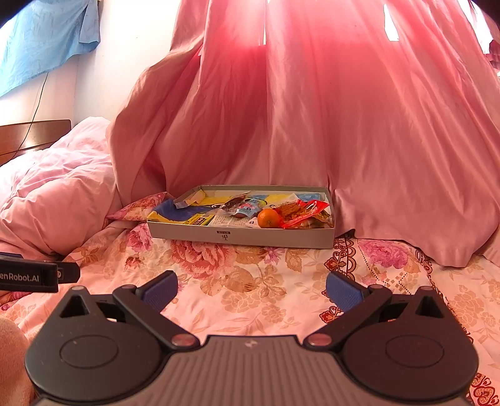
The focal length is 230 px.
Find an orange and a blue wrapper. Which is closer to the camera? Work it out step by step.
Orange: pixel (268, 217), depth: about 36.9 cm
Blue wrapper: pixel (170, 208), depth: about 50.5 cm
Compare the depths: 36.9 < 50.5
Closer: orange
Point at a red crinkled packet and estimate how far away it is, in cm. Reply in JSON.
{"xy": [304, 212], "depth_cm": 37.9}
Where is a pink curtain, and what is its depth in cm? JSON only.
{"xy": [343, 124], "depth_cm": 55.3}
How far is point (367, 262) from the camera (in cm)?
32.9
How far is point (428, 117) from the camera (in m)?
0.406
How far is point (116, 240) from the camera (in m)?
0.484
